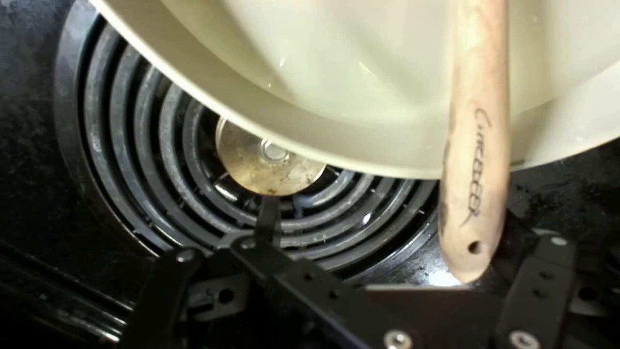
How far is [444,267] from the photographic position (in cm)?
24.7

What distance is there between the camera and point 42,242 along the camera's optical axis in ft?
0.71

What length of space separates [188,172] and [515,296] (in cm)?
16.4

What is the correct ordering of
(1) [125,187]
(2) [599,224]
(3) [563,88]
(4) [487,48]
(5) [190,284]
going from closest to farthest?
(5) [190,284]
(4) [487,48]
(3) [563,88]
(1) [125,187]
(2) [599,224]

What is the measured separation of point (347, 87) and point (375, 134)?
2.7cm

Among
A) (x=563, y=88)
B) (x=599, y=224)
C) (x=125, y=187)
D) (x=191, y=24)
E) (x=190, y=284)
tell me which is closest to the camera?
(x=190, y=284)

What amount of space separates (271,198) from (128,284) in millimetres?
147

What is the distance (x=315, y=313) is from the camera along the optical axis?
0.08 m

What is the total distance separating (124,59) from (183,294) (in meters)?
0.12

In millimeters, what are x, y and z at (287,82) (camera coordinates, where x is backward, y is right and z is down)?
(-160, -11, -42)

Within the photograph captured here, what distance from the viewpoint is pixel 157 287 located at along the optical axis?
94mm

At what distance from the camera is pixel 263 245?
11.5 cm

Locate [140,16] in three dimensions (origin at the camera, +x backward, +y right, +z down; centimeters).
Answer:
(-12.0, -5.8, -5.4)

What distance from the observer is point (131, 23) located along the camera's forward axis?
11.4cm

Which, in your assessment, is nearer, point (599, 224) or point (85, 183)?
point (85, 183)

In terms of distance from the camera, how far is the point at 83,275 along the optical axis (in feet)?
0.75

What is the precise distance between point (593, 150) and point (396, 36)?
0.497 ft

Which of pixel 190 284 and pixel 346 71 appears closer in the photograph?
pixel 190 284

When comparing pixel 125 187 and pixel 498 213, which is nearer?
pixel 498 213

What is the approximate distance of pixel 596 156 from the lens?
21.8 centimetres

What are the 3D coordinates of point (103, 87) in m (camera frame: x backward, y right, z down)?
(-0.171, -0.100, -0.042)

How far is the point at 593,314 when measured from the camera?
0.12m

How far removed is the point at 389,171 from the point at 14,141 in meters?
0.20
